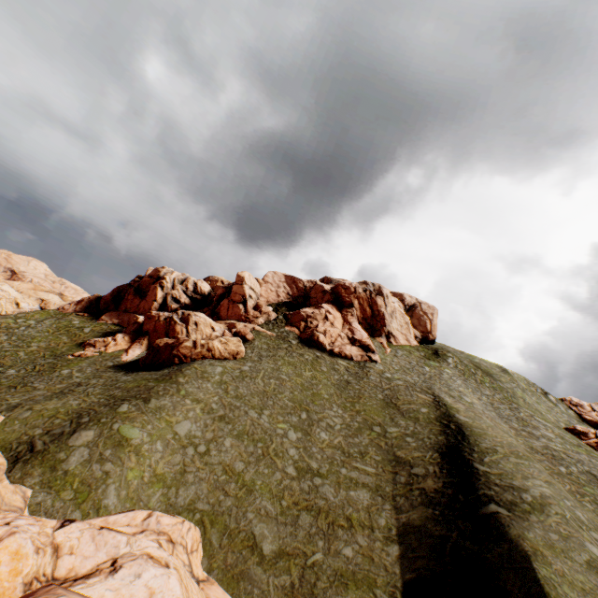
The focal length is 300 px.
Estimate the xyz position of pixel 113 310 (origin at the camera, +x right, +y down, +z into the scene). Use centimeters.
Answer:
(-3160, 199, 5094)

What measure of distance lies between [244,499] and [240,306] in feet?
110

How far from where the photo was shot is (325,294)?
54.7 m

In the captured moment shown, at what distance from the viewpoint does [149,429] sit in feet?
70.4

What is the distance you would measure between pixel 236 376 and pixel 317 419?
9.44m

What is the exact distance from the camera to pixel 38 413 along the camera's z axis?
70.6 feet

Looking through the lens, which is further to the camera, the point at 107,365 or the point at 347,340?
the point at 347,340

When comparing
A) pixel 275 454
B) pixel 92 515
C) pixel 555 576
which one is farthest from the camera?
pixel 275 454

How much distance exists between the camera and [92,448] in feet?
61.2

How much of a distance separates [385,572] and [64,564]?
14.4 meters

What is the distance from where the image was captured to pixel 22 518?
10602 mm

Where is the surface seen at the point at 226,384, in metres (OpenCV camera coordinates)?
(-7.17, 8.47, 29.61)

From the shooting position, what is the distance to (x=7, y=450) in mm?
17812

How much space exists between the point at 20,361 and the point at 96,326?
12.7 meters

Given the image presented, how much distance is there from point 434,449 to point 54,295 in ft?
209

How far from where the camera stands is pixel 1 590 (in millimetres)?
8078

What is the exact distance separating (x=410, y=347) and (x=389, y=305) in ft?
28.3

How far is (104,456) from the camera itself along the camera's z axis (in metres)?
18.5

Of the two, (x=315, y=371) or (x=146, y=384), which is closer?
(x=146, y=384)

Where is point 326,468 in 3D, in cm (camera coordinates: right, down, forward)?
(210, 1291, 2277)

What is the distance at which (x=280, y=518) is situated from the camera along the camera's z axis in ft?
59.5

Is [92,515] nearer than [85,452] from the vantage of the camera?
Yes

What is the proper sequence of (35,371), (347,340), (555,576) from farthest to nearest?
1. (347,340)
2. (35,371)
3. (555,576)
